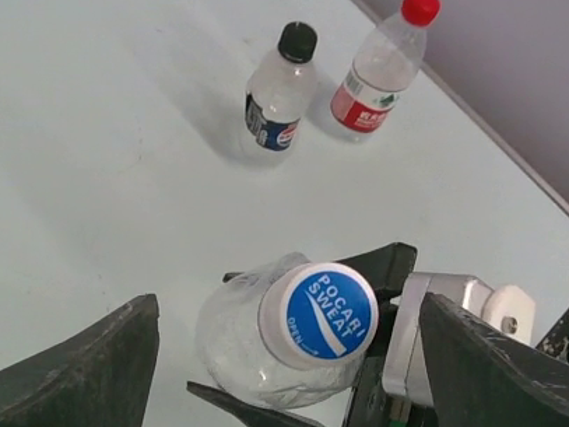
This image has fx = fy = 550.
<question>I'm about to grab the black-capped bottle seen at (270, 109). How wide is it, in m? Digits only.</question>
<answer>0.057</answer>
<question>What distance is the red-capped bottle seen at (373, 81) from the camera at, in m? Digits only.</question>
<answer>0.532</answer>
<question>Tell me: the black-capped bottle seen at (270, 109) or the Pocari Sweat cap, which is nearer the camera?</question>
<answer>Pocari Sweat cap</answer>
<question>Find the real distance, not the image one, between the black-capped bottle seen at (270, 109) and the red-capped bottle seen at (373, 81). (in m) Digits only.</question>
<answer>0.115</answer>
